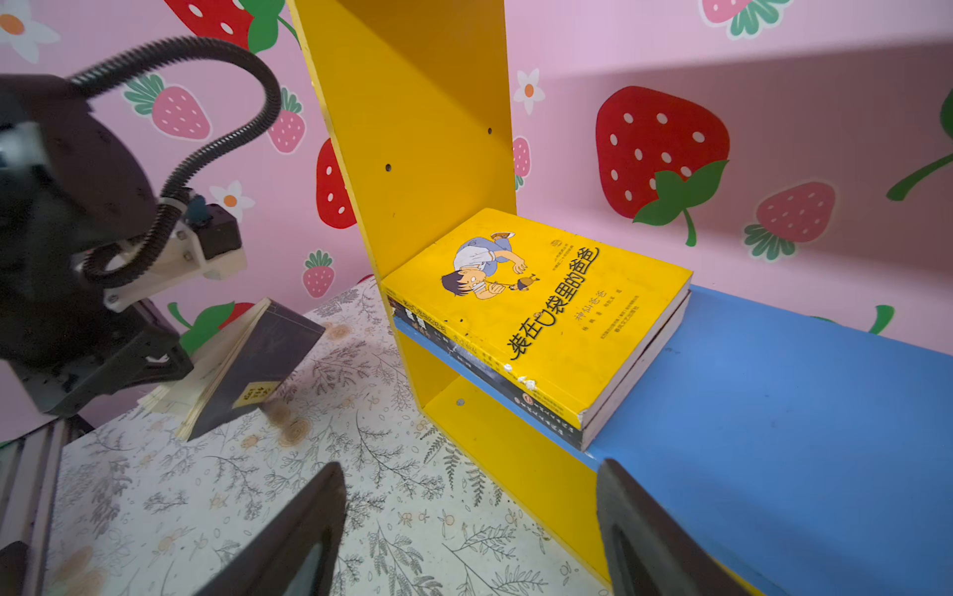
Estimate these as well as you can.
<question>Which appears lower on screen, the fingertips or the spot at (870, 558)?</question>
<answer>the spot at (870, 558)</answer>
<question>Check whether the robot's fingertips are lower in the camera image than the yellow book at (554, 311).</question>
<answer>yes</answer>
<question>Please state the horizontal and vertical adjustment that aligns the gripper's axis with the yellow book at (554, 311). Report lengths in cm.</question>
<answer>right 6.0, down 2.9</answer>
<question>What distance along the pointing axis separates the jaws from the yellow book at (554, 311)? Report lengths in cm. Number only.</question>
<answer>14.0</answer>
